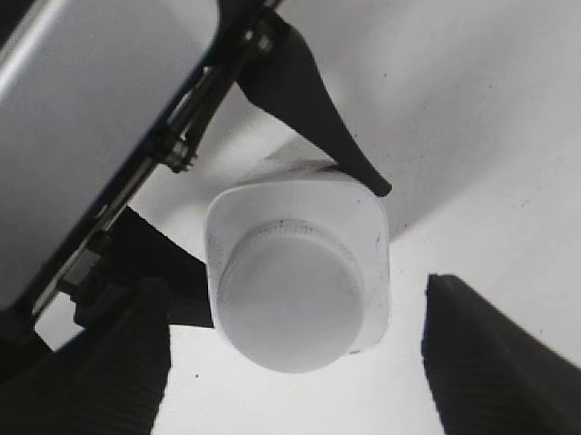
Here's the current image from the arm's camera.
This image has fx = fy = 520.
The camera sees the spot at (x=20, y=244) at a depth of 8.4 cm.
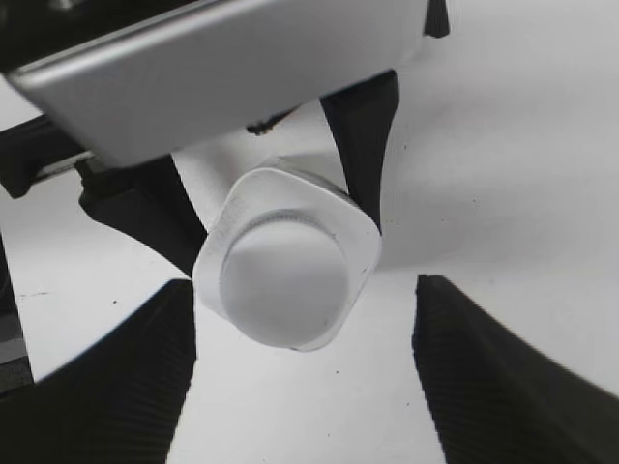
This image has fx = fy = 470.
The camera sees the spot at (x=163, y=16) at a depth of 7.0 cm.
